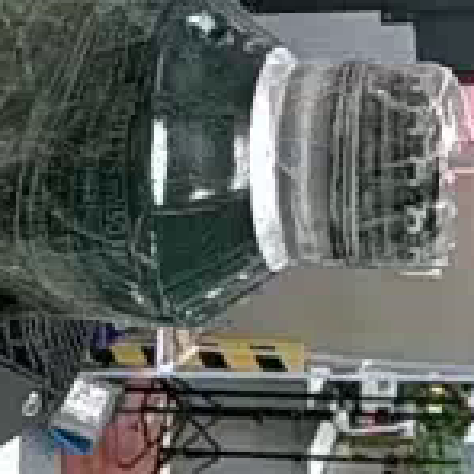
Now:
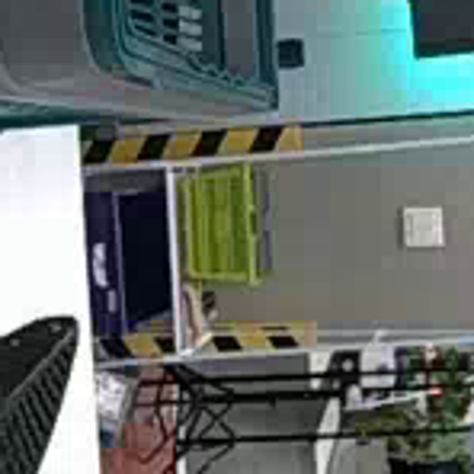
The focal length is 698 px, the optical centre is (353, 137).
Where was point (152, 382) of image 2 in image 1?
[138, 389]
